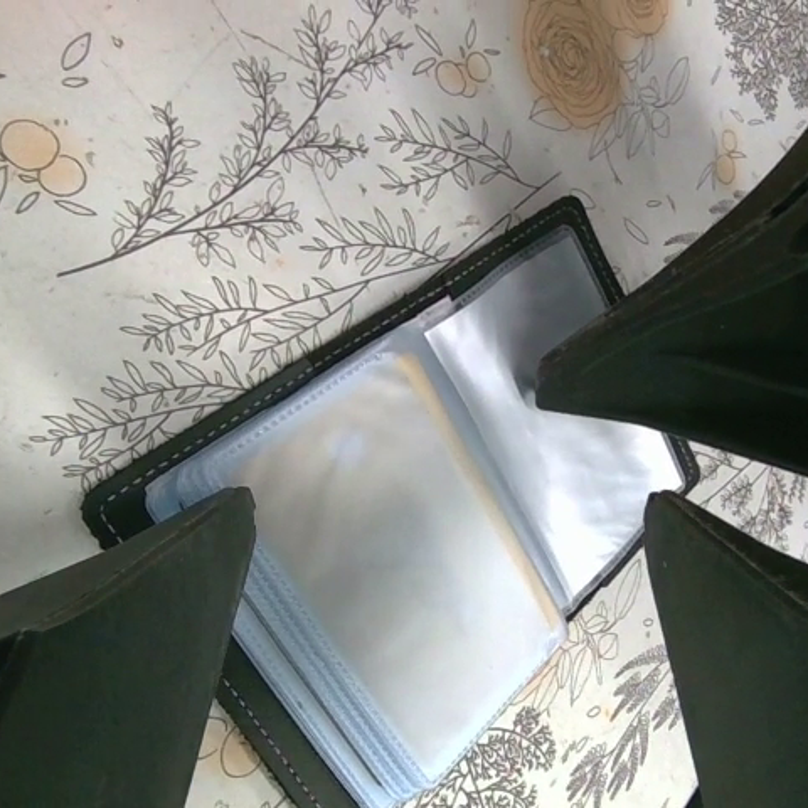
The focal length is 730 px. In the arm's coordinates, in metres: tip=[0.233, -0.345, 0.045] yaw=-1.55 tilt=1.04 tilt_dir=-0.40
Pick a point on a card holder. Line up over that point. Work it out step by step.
Card holder: at (448, 497)
Where the gripper would land: (387, 494)
Gap right in the image ~ 0.017 m
Gap up in the image ~ -0.001 m
Image right, in the arm's axes = (cos(yaw), sin(yaw)) = (cos(-1.55), sin(-1.55)) = (0.021, -1.000)
Image up, in the arm's axes = (-sin(yaw), cos(yaw)) = (1.000, 0.021)
Move = gap right * image right + gap up * image up = 0.017 * (0.021, -1.000) + (-0.001) * (1.000, 0.021) = (-0.001, -0.017) m
Goal = tip + move = (0.233, -0.345) + (-0.001, -0.017) = (0.232, -0.362) m
Distance to move = sqrt((-0.001)**2 + (-0.017)**2) = 0.017 m
Lined up before moving (within 0.02 m)? 0.017 < 0.02, so yes
